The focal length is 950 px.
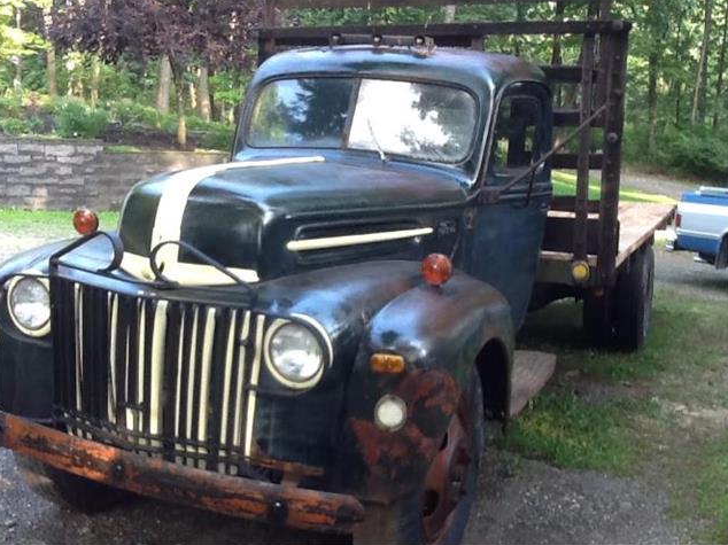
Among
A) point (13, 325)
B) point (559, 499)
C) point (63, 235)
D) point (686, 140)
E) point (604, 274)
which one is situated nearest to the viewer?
point (13, 325)

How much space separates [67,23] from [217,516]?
12280 mm

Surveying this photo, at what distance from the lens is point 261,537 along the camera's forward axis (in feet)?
12.8

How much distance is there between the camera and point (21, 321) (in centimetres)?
361

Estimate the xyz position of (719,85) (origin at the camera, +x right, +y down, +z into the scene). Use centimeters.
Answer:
(1073, -565, 2862)

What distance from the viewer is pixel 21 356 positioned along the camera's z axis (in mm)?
3612

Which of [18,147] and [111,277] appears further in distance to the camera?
[18,147]

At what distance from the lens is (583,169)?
551 cm

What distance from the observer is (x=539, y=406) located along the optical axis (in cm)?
574

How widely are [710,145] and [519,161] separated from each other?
2062cm

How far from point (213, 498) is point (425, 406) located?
0.74 metres

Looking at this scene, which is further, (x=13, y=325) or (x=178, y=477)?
(x=13, y=325)

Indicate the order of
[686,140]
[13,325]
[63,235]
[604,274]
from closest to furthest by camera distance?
[13,325]
[604,274]
[63,235]
[686,140]

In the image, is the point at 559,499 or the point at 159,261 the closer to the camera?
the point at 159,261

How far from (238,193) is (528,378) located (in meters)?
2.21

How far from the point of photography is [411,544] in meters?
3.29

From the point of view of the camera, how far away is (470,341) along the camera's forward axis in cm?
340

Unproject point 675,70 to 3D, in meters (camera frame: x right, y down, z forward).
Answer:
(8.47, -5.49, 25.76)

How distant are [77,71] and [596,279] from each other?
21.0 m

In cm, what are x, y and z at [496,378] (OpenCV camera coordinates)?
(56, 44, 399)

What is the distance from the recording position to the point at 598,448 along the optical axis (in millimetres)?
5076

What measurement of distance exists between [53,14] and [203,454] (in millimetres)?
13435

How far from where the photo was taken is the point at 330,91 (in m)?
4.92
